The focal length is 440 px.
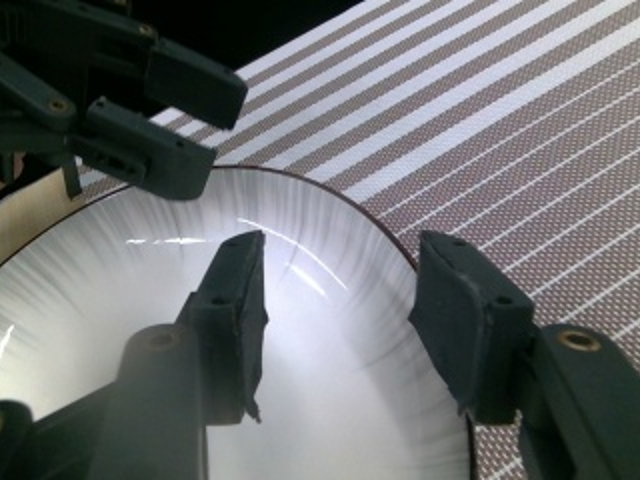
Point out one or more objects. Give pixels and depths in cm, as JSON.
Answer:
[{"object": "plate", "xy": [81, 331], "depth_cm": 17.8}]

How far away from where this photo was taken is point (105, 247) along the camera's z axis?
0.179 metres

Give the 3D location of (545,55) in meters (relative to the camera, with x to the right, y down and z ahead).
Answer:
(0.116, -0.096, 0.228)

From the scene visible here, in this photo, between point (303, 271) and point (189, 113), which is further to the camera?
point (189, 113)

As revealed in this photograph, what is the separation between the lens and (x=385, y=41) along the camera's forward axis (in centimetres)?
27.0

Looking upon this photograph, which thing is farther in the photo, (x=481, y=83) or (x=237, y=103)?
(x=481, y=83)

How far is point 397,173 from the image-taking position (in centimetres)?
20.7

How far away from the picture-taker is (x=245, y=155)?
240mm

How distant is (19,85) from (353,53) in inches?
7.72

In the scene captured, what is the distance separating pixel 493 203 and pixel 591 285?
0.048m

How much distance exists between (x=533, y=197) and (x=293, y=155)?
116 millimetres

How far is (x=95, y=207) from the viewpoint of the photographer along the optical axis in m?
0.174

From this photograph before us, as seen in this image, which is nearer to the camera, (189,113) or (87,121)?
(87,121)

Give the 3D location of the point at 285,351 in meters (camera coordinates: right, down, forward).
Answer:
(-0.013, 0.040, 0.157)

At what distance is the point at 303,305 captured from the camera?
159 millimetres

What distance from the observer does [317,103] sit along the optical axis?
0.824ft

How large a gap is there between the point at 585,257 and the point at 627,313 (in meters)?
0.024

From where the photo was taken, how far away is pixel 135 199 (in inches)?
6.83
